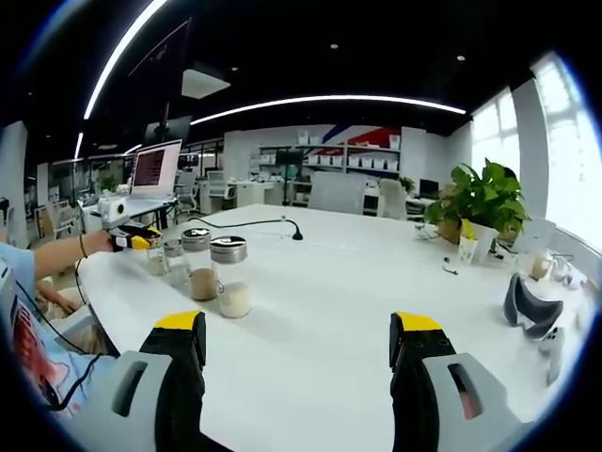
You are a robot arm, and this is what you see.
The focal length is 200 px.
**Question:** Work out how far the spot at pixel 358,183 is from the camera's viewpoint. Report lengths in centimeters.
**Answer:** Maybe 147.9 cm.

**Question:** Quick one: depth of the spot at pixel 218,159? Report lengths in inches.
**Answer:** Close to 210.9 in.

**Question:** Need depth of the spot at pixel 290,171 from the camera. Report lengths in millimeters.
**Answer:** I'd estimate 4405 mm.

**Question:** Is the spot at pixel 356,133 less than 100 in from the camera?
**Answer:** no

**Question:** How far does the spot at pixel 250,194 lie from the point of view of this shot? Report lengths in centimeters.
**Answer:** It's about 358.7 cm away.

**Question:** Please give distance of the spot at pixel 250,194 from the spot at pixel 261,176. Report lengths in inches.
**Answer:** Around 83.7 in, point to point.

